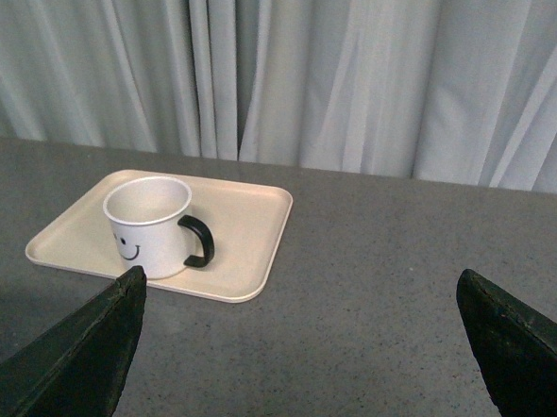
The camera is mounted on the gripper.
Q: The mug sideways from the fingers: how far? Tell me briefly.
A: 6.3 in left or so.
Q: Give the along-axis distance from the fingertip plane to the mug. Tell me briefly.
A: 12.0 in.
